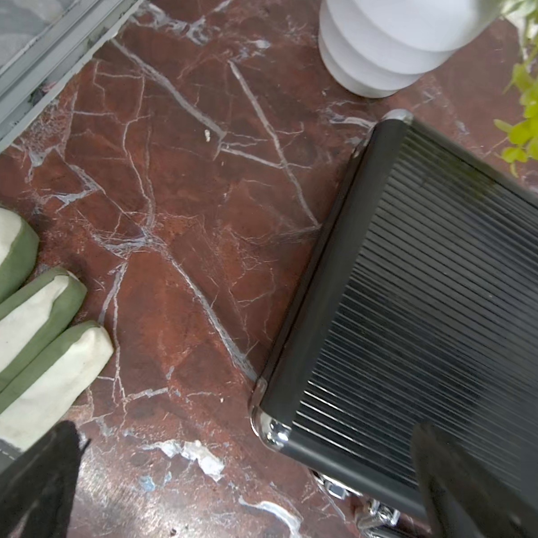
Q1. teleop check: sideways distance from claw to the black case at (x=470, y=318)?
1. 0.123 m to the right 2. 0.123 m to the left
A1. 1

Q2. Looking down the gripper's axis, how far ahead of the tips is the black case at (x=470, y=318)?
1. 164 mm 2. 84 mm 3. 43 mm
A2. 2

